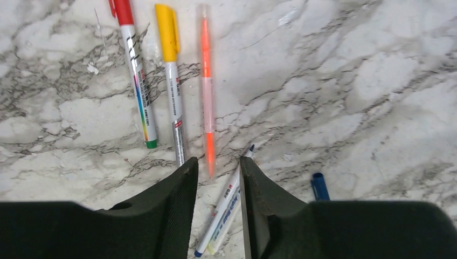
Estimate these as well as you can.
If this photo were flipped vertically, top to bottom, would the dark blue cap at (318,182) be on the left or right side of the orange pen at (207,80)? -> right
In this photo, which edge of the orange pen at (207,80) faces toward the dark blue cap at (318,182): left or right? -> right
